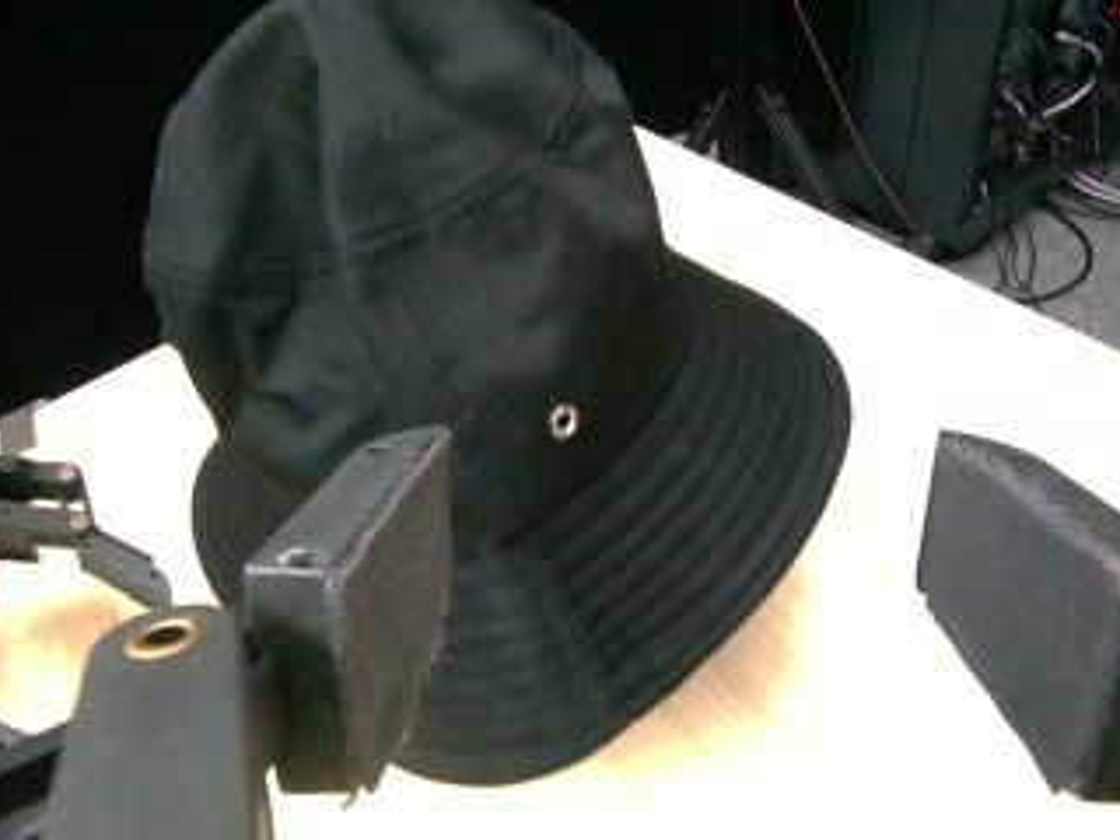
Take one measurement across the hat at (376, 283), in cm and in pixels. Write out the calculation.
Actual span ≈ 21.2 cm
Opposite edges: (206, 65), (683, 678)
Span in pixels = √((683 − 206)² + (678 − 65)²) = 777 px
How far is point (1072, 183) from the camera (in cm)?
154.4
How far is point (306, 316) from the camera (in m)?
0.20
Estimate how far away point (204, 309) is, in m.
0.20
